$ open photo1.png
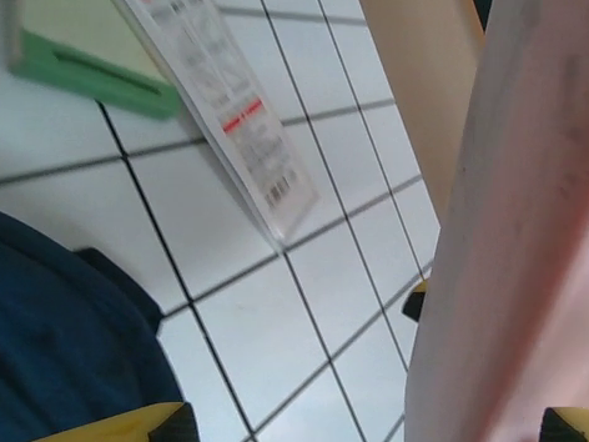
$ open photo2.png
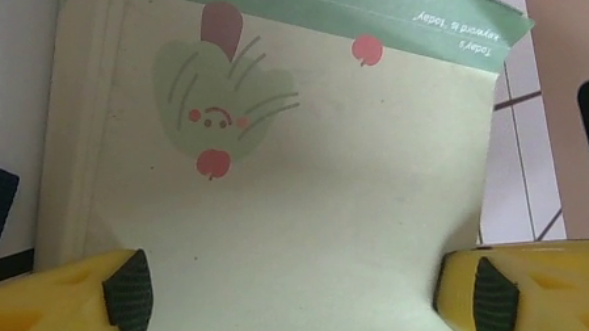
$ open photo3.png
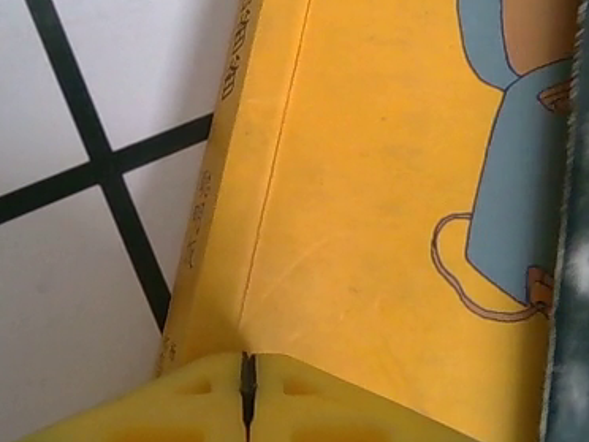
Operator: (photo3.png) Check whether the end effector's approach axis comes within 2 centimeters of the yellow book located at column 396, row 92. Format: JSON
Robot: {"result": false}
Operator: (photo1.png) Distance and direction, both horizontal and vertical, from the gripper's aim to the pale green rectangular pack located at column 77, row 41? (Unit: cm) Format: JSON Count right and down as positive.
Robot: {"right_cm": -16.3, "down_cm": -5.5}
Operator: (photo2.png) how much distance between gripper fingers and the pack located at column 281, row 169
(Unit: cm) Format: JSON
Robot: {"result_cm": 2.3}
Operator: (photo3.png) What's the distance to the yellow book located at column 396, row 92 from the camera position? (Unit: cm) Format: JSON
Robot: {"result_cm": 10.7}
